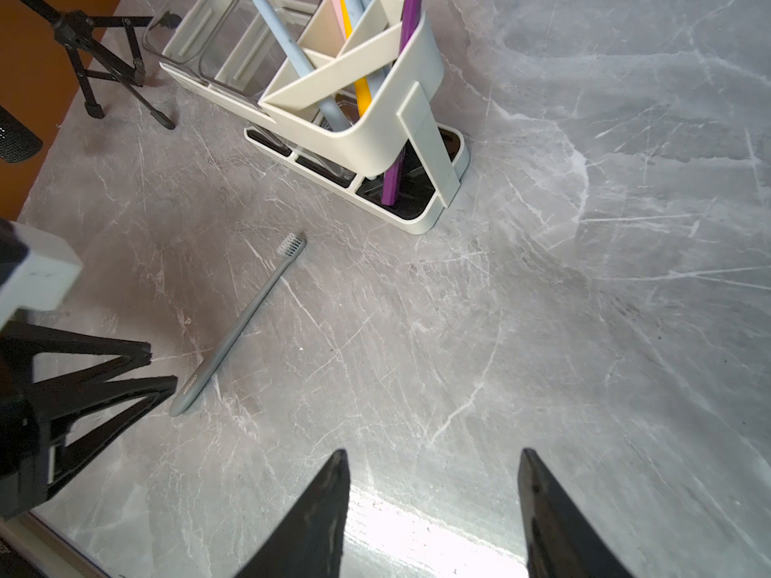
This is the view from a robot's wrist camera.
1. What's the sideways correction so the jaws line up with the grey toothbrush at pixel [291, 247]?
left by 13.0 centimetres
2. What's the camera's distance to the grey toothbrush?
around 29.1 centimetres
